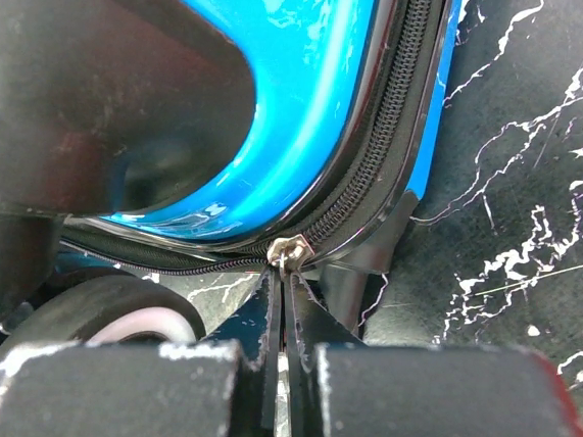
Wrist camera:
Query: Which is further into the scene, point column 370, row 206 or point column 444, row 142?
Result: point column 444, row 142
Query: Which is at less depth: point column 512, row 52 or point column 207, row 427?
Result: point column 207, row 427
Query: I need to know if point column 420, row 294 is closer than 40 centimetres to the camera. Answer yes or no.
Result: yes
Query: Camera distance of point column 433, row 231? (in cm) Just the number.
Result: 22.6
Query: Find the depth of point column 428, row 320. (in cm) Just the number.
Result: 22.2
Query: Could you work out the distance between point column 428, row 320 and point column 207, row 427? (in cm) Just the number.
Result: 21.2
